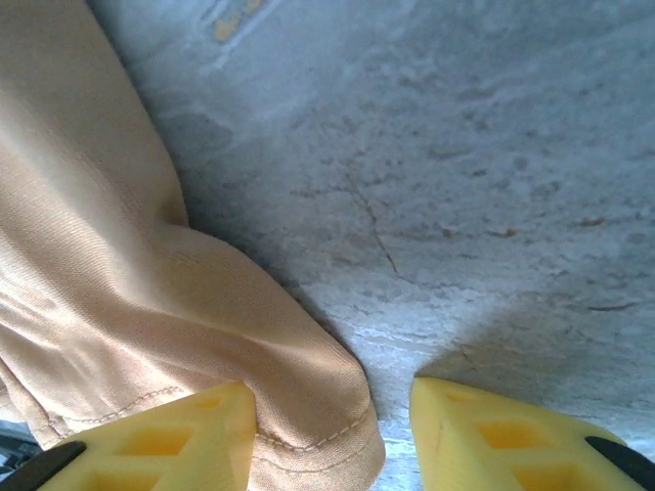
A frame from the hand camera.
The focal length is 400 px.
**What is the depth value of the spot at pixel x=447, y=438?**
about 2.7 in

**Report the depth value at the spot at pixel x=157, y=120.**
about 2.5 in

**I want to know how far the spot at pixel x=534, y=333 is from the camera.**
about 2.7 in

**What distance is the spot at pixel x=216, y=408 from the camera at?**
about 3.0 in

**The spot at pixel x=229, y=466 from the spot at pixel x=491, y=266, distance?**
about 2.3 in

